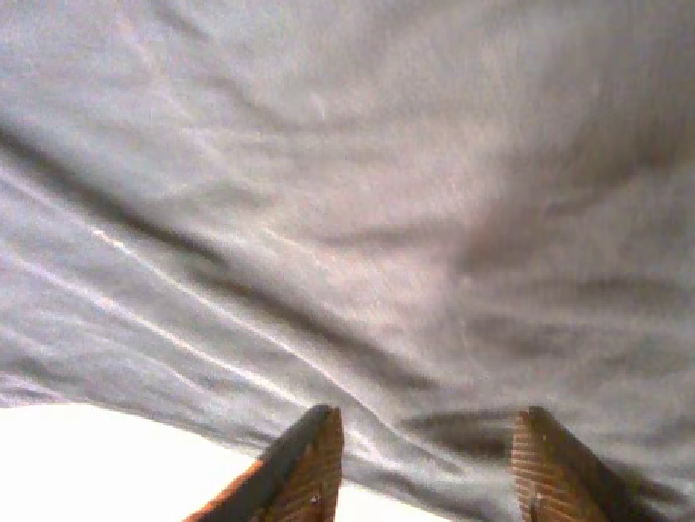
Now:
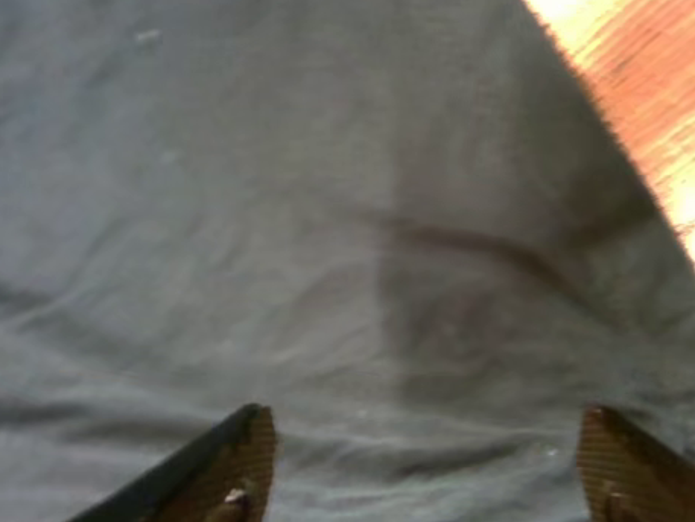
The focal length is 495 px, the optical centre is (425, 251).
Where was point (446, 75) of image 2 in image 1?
out of view
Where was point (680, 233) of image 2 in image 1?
out of view
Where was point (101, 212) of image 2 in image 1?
[525, 88]
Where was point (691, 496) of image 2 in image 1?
on the gripper
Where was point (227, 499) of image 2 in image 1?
on the gripper
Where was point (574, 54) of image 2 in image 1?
out of view
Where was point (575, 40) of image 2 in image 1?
out of view
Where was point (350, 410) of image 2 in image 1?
[648, 405]
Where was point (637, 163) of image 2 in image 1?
out of view
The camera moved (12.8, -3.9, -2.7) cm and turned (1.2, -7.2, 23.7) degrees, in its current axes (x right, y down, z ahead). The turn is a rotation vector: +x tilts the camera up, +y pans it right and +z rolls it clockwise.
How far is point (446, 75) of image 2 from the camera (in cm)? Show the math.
Same point in image 1: out of view, so can't triangulate
Depth by eye ≈ 11.5 cm
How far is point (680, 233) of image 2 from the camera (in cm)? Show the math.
Same point in image 1: out of view, so can't triangulate
Depth by eye ≈ 11.8 cm
